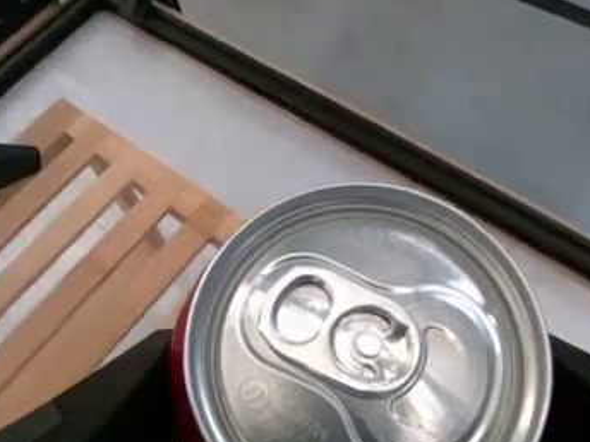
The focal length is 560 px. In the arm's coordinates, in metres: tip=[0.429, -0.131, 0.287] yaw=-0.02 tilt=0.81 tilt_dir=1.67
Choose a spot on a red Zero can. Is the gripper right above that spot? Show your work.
Red Zero can: at (364, 369)
Going straight down, the gripper lands at: (362, 364)
Error right in the image ≈ 0.001 m
Error up in the image ≈ -0.007 m
Image right, in the arm's axes = (cos(yaw), sin(yaw)) = (cos(-0.02), sin(-0.02)) = (1.000, -0.020)
Image up, in the arm's axes = (-sin(yaw), cos(yaw)) = (0.020, 1.000)
Move = error right · image right + error up · image up = 0.001 · (1.000, -0.020) + (-0.007) · (0.020, 1.000) = (0.001, -0.007) m
Goal = tip + move = (0.429, -0.131) + (0.001, -0.007) = (0.430, -0.138) m
Distance to move = √(0.001² + (-0.007)²) = 0.007 m
Lined up (within 0.02 m)? 0.007 < 0.02, so yes
